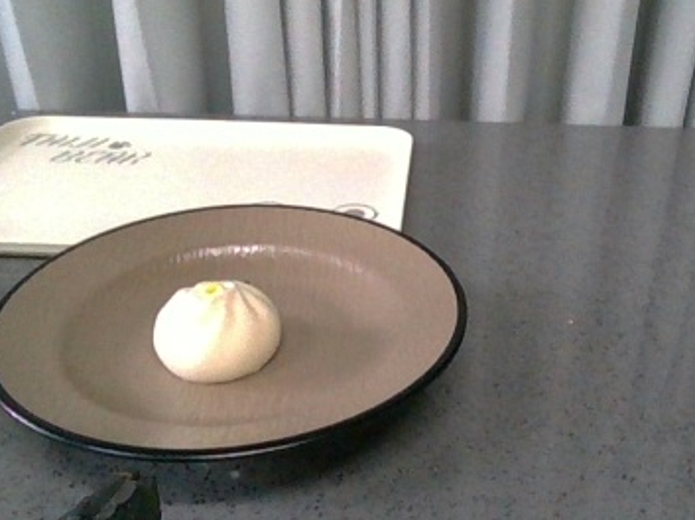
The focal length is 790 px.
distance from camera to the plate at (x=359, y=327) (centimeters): 39.4
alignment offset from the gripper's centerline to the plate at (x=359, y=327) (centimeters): 2.9 left, then 13.2 down
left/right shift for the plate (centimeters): 2.9 left
